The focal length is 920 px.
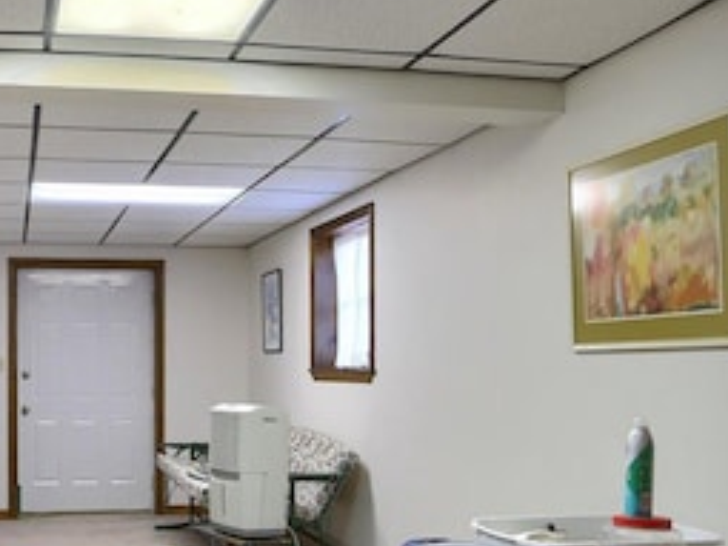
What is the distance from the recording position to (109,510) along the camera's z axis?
7.27m

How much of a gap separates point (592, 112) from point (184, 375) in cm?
484

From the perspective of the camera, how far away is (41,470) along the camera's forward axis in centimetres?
708

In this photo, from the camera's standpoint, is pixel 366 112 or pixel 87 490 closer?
pixel 366 112

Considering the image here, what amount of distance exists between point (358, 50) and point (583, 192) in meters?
0.93

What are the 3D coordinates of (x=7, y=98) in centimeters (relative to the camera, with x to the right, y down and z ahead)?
(-121, -60, 302)

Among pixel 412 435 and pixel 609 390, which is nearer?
pixel 609 390

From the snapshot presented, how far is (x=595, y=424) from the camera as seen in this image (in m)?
3.34

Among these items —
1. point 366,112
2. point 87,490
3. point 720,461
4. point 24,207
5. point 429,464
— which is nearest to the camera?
point 720,461

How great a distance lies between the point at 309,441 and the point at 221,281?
2256 millimetres

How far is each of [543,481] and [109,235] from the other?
4.14 m

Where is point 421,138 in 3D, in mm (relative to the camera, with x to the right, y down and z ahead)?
(213, -564, 4213)

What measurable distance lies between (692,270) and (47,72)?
2060mm

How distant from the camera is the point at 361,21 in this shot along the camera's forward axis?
2884 mm

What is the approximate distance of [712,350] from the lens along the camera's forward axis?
9.46 feet

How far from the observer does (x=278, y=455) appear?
4606 mm

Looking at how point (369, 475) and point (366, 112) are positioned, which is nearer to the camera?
point (366, 112)

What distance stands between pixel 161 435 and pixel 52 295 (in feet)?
4.86

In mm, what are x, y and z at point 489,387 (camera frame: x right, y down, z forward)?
(496, 486, 4004)

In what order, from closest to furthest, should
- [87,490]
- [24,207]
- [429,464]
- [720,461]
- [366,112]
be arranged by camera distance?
1. [720,461]
2. [366,112]
3. [429,464]
4. [24,207]
5. [87,490]

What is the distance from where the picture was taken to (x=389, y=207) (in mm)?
5036

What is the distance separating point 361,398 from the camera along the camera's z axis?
17.5 ft

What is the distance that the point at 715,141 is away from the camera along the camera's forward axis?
2917 mm
